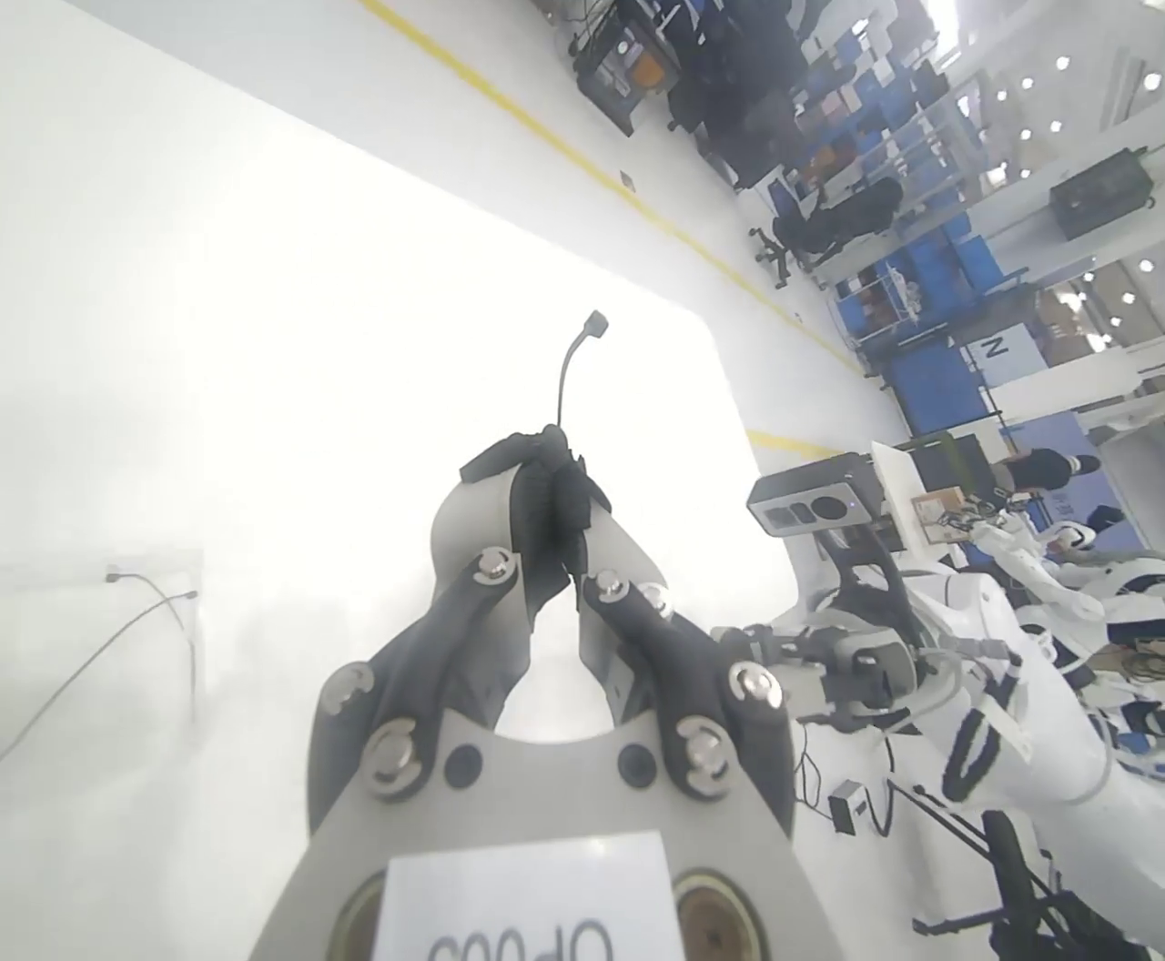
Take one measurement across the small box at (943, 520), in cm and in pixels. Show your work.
Actual size ≈ 25.6 cm
Endpoints: (937, 491), (948, 542)
Size in the image = √((948 - 937)² + (542 - 491)²) = 52 px
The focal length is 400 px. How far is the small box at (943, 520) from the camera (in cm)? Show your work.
Depth = focal length · actual size / size in the image = 400 · 25.6 / 52 = 196.9 cm
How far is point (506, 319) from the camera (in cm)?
47.0
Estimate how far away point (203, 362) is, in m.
0.267
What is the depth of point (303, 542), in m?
0.272
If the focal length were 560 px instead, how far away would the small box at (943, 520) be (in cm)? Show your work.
Depth = focal length · actual size / size in the image = 560 · 25.6 / 52 = 275.7 cm
